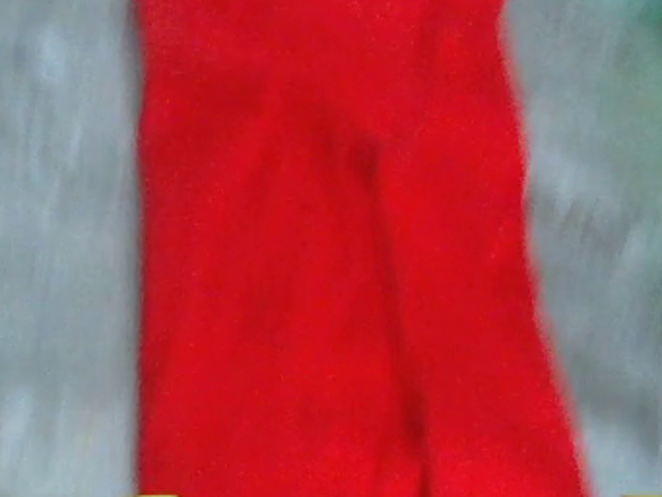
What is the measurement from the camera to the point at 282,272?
1.199 ft

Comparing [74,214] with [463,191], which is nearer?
[74,214]

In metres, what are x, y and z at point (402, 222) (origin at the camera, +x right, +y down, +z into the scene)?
(0.039, -0.014, 0.409)

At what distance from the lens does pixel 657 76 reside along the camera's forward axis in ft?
2.00

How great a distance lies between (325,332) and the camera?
0.36 metres

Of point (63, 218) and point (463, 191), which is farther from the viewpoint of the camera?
point (463, 191)

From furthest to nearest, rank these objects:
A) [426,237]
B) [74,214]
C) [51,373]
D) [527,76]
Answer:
[527,76] > [426,237] > [74,214] > [51,373]

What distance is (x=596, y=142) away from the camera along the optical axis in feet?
1.75

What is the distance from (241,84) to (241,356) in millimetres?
148

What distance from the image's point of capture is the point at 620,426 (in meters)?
0.43

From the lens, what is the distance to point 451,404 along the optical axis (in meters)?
0.38

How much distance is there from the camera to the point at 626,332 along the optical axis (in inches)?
18.41

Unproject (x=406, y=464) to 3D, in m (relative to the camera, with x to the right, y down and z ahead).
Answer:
(0.036, 0.101, 0.355)

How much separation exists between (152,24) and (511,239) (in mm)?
233

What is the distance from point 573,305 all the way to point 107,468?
0.28 m

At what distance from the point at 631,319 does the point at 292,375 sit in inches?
9.74

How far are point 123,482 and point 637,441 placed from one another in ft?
0.96

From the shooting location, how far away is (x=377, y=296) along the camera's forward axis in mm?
383

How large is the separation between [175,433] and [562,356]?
23.2 centimetres

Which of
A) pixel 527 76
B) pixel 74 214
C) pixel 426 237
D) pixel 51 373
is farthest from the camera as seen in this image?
pixel 527 76

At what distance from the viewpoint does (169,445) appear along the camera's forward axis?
0.31 meters

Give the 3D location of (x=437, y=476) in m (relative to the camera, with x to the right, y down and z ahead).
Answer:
(0.051, 0.108, 0.358)
